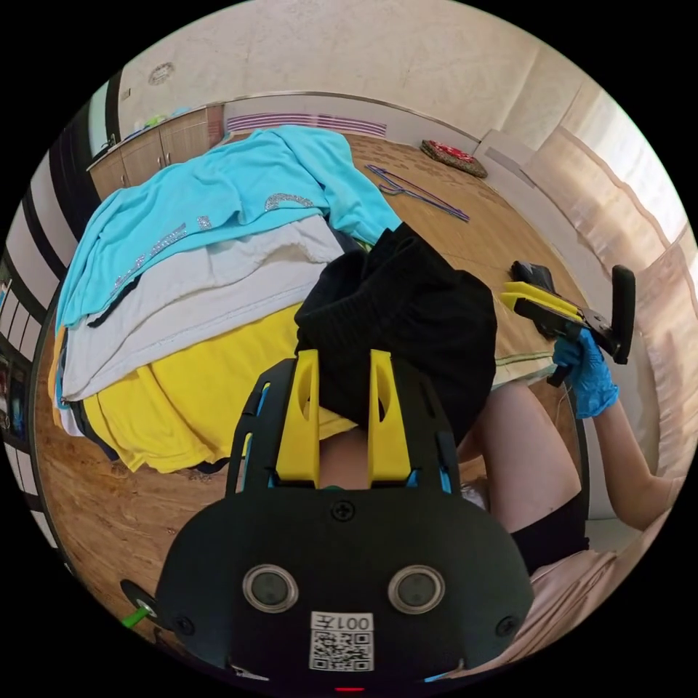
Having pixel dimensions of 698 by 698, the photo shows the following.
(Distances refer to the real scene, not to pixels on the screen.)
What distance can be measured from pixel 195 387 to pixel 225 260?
0.178m

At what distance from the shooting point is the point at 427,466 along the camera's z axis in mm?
63

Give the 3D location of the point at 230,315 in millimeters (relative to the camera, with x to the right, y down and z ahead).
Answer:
(-148, -48, 223)

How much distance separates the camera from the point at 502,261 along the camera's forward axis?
1.806 ft

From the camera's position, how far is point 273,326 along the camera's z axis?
0.240 m

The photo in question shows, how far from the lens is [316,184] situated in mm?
314

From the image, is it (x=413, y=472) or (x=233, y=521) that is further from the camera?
(x=413, y=472)

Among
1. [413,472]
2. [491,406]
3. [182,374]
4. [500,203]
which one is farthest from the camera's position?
[500,203]

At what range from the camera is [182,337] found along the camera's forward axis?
0.635 feet

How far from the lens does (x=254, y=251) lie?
0.249 m

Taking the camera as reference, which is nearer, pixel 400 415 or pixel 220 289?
pixel 400 415

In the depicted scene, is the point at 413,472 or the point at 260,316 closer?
the point at 413,472

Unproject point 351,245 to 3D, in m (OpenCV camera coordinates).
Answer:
(0.001, -0.205, 0.353)

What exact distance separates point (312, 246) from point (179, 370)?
0.827 feet

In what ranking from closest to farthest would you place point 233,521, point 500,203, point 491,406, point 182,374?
point 233,521 < point 182,374 < point 491,406 < point 500,203

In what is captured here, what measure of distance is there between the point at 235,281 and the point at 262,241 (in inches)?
2.96

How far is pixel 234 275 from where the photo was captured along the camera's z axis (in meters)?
0.238

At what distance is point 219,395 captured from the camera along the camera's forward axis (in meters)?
0.205

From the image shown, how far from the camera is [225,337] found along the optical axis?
0.220 meters

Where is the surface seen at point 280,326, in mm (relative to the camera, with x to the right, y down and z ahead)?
(-87, -35, 243)

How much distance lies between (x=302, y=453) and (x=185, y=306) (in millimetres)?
248

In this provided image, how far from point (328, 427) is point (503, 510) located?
373 mm

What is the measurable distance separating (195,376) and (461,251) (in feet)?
2.160
